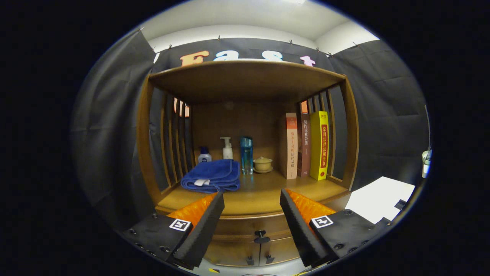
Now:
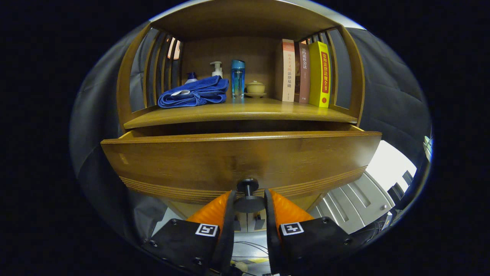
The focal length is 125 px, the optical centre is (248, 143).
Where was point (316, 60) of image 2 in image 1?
[317, 135]
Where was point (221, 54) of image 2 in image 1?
[229, 127]
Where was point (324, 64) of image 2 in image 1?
[323, 139]
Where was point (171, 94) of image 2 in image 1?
[194, 182]
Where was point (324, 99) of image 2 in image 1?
[322, 173]
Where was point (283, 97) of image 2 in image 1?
[288, 176]
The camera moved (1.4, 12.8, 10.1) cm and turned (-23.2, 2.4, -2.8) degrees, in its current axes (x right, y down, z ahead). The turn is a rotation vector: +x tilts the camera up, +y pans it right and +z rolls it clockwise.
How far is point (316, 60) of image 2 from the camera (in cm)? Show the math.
In image 1: (317, 135)
Lens distortion: too large to triangulate
Depth: about 26.6 cm
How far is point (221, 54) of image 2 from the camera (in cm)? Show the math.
In image 1: (229, 127)
Lens distortion: too large to triangulate
Depth: about 40.3 cm
